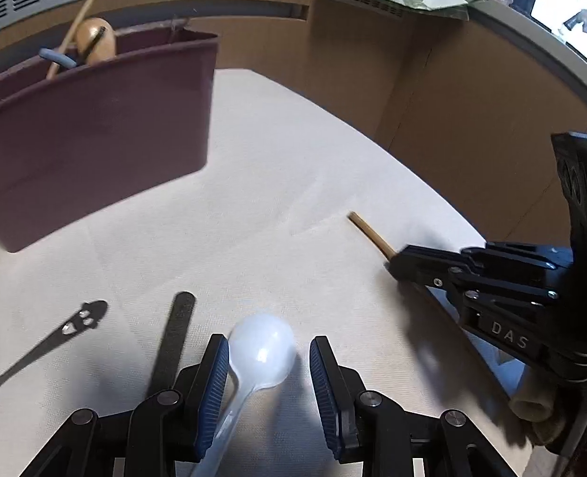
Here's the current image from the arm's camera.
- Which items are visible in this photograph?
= Maroon caddy, utensils, black grippers, pale table
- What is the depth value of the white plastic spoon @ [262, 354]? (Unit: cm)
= 12.7
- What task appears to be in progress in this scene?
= Utensils appear to be being handled on a table, possibly in order to sort them into a container.
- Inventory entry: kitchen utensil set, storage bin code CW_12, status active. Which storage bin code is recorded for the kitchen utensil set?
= The recorded storage bin code is CW_12.
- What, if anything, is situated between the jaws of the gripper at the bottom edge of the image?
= A white spoon is situated between the jaws of the gripper.
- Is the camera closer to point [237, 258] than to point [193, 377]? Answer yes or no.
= No
